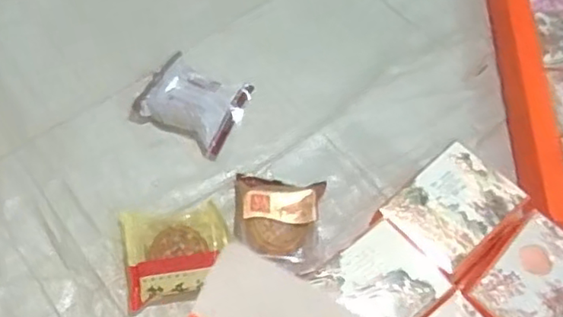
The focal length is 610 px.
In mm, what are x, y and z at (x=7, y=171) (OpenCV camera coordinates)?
(-350, 17, 732)

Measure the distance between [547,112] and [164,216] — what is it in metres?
0.504

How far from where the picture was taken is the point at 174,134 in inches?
31.10

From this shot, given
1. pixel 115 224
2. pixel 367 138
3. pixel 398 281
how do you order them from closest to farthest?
pixel 398 281 → pixel 115 224 → pixel 367 138

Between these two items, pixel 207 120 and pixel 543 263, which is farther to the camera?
pixel 207 120

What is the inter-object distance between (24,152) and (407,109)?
513 mm

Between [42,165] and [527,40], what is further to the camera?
[527,40]

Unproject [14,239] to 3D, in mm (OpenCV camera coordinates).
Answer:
(-316, 97, 682)

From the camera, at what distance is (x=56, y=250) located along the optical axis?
0.696 m

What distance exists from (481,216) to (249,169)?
269 mm

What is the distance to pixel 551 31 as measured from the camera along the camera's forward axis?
89.3 centimetres

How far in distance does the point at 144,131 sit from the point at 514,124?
48.8 cm

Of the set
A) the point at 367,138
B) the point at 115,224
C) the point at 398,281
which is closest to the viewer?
the point at 398,281

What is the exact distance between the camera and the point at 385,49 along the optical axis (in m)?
0.901

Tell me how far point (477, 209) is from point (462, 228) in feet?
0.100

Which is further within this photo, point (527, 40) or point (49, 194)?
point (527, 40)

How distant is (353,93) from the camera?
33.79 inches

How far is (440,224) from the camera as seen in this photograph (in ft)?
2.228

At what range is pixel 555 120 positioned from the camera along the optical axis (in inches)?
32.57

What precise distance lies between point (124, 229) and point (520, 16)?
62.2 cm

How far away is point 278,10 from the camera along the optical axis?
91.4 cm

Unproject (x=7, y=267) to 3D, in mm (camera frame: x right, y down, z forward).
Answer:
(-322, 128, 677)

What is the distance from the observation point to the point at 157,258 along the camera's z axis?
0.684 metres
